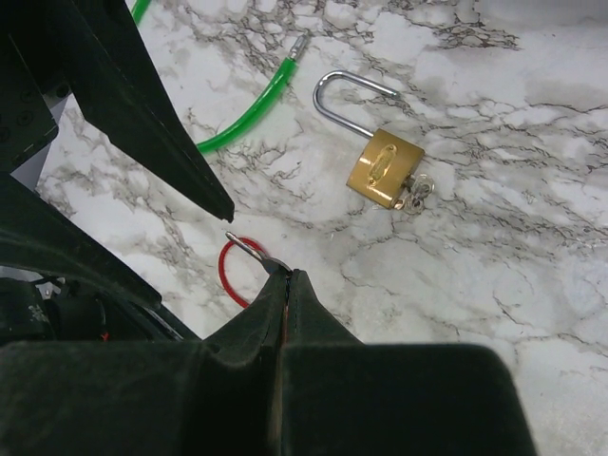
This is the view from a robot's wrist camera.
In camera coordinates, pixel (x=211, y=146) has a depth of 41.0 cm.
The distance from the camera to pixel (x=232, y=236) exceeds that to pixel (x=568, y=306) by 13.2 cm.
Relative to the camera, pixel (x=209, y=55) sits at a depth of 43.3 cm.
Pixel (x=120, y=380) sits 3.2 cm from the camera.
